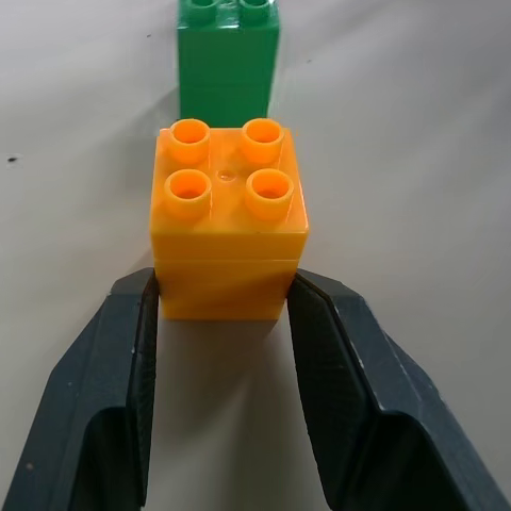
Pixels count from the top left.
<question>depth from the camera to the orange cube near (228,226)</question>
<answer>Maybe 8.4 centimeters.</answer>
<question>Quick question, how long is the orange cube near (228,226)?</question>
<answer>4.7 centimeters, roughly.</answer>
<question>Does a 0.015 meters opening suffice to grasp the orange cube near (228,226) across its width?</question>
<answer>no</answer>
